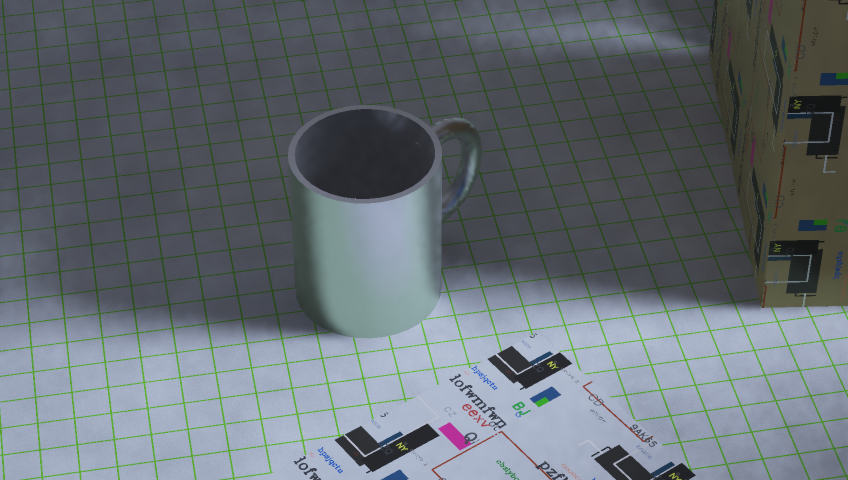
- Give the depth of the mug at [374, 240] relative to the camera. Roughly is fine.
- Around 973 mm.
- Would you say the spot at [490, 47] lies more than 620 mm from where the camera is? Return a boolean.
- True
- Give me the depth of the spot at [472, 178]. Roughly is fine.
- Around 1044 mm.
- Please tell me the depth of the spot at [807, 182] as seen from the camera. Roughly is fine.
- Around 975 mm.
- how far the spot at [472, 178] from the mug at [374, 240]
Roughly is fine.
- Around 89 mm.
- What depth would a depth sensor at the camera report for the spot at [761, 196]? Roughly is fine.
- Around 1018 mm.
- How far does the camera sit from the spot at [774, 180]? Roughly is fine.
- Around 983 mm.
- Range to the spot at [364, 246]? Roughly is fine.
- Around 975 mm.
